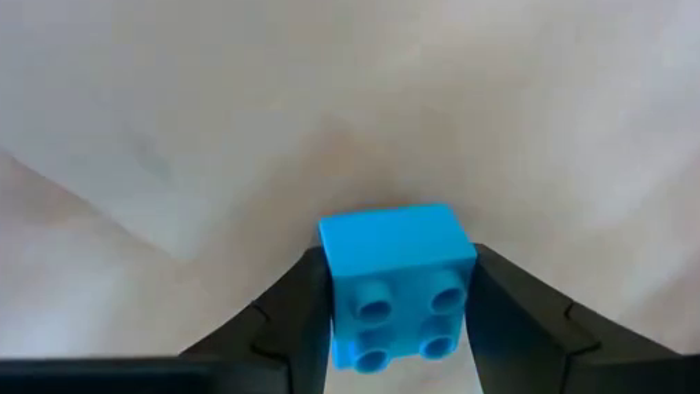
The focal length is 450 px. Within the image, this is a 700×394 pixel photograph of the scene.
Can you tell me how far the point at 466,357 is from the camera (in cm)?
15.1

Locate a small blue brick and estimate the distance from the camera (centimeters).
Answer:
(394, 284), 9.4 centimeters

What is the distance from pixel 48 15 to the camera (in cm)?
7.4

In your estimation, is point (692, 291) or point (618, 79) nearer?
point (618, 79)

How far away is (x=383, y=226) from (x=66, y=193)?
0.066 meters

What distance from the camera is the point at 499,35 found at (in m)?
0.096

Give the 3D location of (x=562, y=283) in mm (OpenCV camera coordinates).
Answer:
(69, 28, 144)

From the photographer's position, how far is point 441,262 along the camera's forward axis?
0.306 ft

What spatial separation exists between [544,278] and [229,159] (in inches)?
4.13

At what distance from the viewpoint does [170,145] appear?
0.090 metres

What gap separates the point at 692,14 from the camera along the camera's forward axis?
10.5 centimetres

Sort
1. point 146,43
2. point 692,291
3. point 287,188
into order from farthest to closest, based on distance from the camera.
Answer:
point 692,291 → point 287,188 → point 146,43

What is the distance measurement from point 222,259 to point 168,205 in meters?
0.019

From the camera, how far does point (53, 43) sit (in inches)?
3.00

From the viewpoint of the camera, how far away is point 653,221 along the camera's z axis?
0.141 meters

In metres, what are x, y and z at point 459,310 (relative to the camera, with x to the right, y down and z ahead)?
(0.025, 0.026, 0.101)

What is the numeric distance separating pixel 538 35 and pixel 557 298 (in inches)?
2.30

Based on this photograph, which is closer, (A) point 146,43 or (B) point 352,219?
(A) point 146,43
